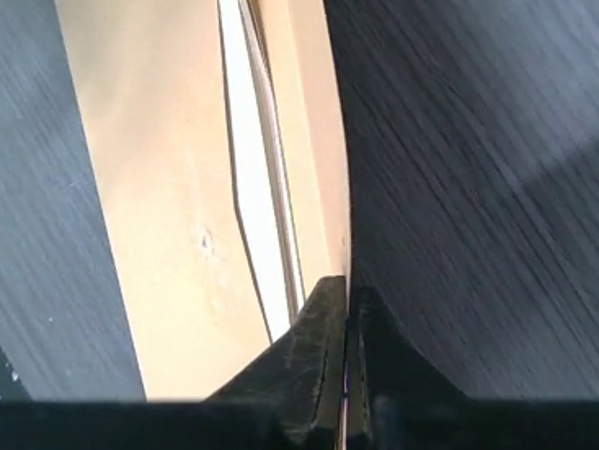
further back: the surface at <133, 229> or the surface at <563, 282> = surface at <133, 229>
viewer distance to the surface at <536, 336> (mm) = 163
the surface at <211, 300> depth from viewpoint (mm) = 212
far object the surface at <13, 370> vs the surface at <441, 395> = surface at <13, 370>
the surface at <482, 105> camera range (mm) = 153
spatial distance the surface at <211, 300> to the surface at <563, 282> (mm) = 111
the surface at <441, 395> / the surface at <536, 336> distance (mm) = 93
